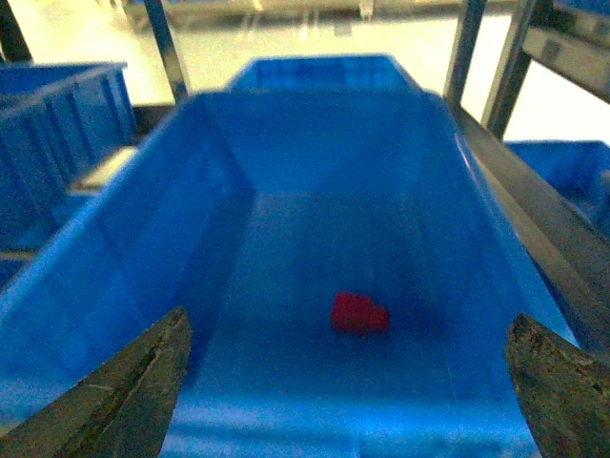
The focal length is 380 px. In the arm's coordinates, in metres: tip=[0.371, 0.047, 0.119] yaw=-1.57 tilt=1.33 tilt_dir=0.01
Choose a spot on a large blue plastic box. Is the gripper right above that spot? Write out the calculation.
Large blue plastic box: pixel (124, 239)
Spot straight below the gripper: (341, 445)
Gap right in the image ≈ -0.180 m
Gap up in the image ≈ 0.180 m
Image right, in the arm's axes = (cos(yaw), sin(yaw)) = (cos(-1.57), sin(-1.57)) = (0.001, -1.000)
Image up, in the arm's axes = (-sin(yaw), cos(yaw)) = (1.000, 0.001)
Move = gap right · image right + gap up · image up = -0.180 · (0.001, -1.000) + 0.180 · (1.000, 0.001) = (0.180, 0.180) m
Target = tip + move = (0.371, 0.047) + (0.180, 0.180) = (0.551, 0.227) m
Distance to move = √(0.180² + 0.180²) = 0.255 m
Lined up (within 0.02 m)? 0.255 ≥ 0.02, so no
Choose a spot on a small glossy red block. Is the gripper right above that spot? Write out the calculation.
Small glossy red block: pixel (360, 313)
Spot straight below the gripper: (341, 445)
Gap right in the image ≈ 0.029 m
Gap up in the image ≈ 0.177 m
Image right, in the arm's axes = (cos(yaw), sin(yaw)) = (cos(-1.57), sin(-1.57)) = (0.001, -1.000)
Image up, in the arm's axes = (-sin(yaw), cos(yaw)) = (1.000, 0.001)
Move = gap right · image right + gap up · image up = 0.029 · (0.001, -1.000) + 0.177 · (1.000, 0.001) = (0.177, -0.029) m
Target = tip + move = (0.371, 0.047) + (0.177, -0.029) = (0.548, 0.018) m
Distance to move = √(0.177² + (-0.029)²) = 0.179 m
Lined up (within 0.02 m)? 0.179 ≥ 0.02, so no
